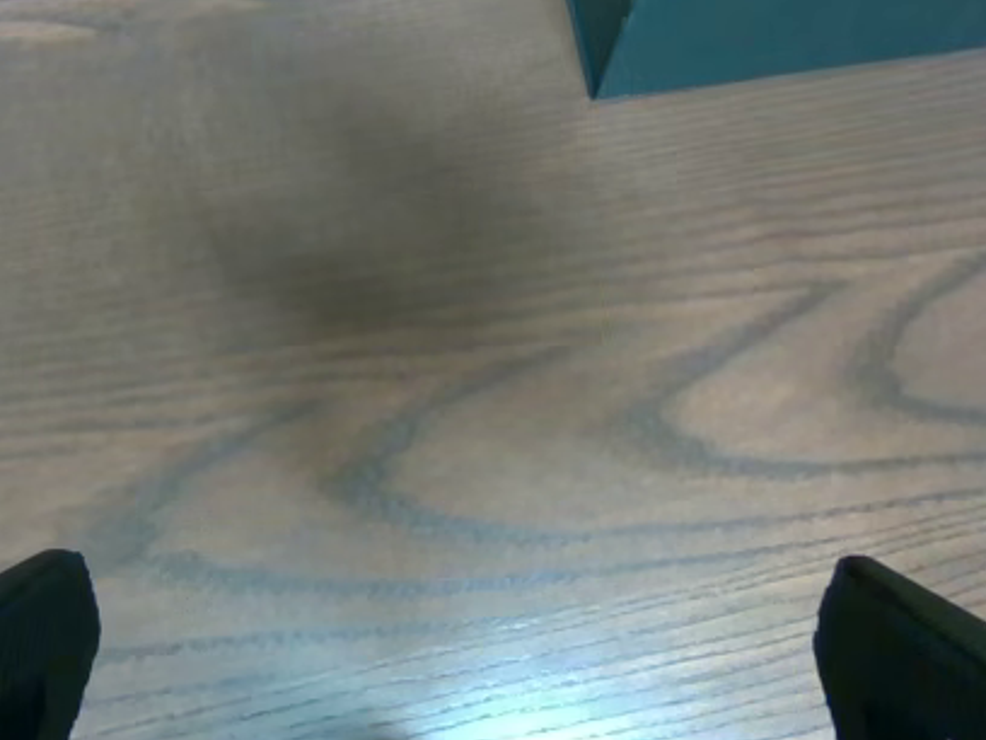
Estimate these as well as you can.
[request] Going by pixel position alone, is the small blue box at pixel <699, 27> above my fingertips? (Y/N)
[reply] Y.
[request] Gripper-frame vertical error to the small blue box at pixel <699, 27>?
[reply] 4.1 cm up.
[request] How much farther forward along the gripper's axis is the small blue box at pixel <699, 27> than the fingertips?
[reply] 24.0 cm.
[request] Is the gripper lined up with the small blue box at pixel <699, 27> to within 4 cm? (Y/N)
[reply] N.
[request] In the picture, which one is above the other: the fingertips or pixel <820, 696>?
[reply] The fingertips.
